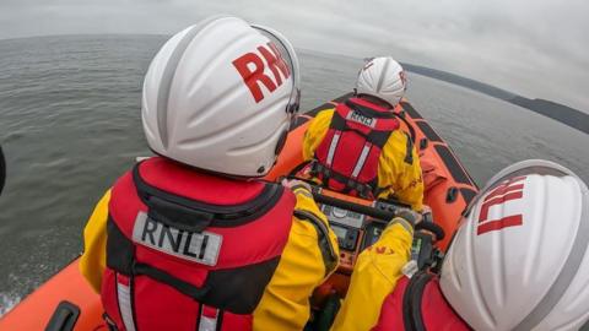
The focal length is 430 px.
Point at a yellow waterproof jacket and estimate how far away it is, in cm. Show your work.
Pixel: (388, 162)
Edge pixels: (309, 124), (422, 185)
Size in pixels = √((422 − 309)² + (185 − 124)²) = 128 px
Real size ≈ 61.9 cm
Depth = focal length × real size / size in pixels = 430 × 61.9 / 128 = 207.9 cm
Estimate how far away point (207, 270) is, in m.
0.87
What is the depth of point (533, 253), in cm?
81.4
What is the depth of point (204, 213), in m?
0.85
